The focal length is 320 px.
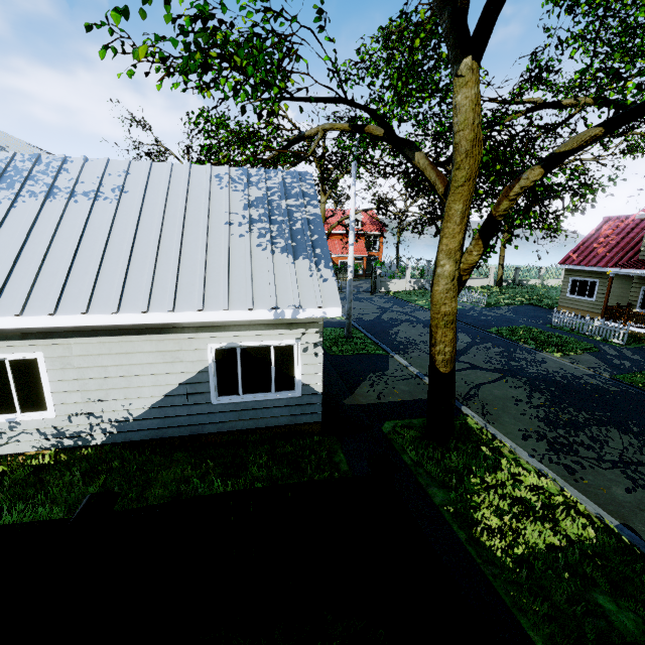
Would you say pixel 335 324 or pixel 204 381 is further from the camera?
pixel 335 324

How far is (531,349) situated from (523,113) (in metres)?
9.99

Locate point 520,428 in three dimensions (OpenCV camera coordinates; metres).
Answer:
(5.29, 2.84, 8.62)

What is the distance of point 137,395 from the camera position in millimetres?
6781

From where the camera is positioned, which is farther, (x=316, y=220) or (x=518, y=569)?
(x=316, y=220)

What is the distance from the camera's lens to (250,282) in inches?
264

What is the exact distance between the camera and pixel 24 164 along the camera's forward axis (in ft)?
25.0

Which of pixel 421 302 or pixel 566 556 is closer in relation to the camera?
pixel 566 556

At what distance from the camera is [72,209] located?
7.09 meters

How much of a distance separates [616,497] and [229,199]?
10.5 m

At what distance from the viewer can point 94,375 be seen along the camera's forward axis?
6500mm

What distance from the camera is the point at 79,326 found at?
623cm

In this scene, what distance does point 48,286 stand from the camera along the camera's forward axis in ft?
19.6

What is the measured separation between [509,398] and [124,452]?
10.8 meters

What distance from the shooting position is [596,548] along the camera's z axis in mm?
5086

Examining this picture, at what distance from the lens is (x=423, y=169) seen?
22.7ft

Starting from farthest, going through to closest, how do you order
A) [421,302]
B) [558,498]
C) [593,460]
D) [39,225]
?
[421,302]
[593,460]
[39,225]
[558,498]

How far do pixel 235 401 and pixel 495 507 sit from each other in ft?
18.2

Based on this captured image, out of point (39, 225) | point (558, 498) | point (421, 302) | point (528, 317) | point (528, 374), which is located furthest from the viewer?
point (421, 302)

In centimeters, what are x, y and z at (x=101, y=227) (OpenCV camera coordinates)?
(-476, -205, 695)

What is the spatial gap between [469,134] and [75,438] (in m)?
9.75

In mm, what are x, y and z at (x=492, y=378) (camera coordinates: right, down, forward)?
(6241, 2056, 11852)

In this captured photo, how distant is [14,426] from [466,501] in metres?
8.89
